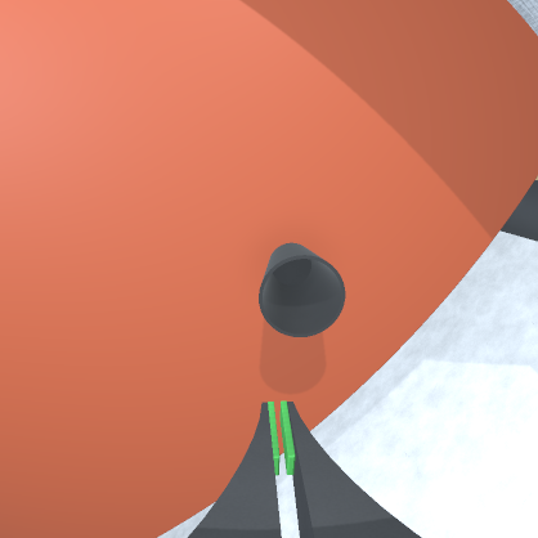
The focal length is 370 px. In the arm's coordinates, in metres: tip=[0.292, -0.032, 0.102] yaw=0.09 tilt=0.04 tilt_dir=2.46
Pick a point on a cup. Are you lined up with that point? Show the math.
Cup: pixel (300, 292)
Going straight down, the gripper lands at: (267, 277)
Offset right in the image ≈ 0.036 m
Offset up in the image ≈ -0.032 m
Image right, in the arm's axes = (cos(yaw), sin(yaw)) = (cos(0.09), sin(0.09)) = (0.996, 0.090)
Image up, in the arm's axes = (-sin(yaw), cos(yaw)) = (-0.090, 0.996)
Move = offset right * image right + offset up * image up = 0.036 * (0.996, 0.090) + (-0.032) * (-0.090, 0.996) = (0.039, -0.029) m
Goal = tip + move = (0.292, -0.032) + (0.039, -0.029) = (0.331, -0.061) m
Distance to move = sqrt(0.039^2 + (-0.029)^2) = 0.049 m
Lined up (within 0.02 m)? 0.049 >= 0.02, so no
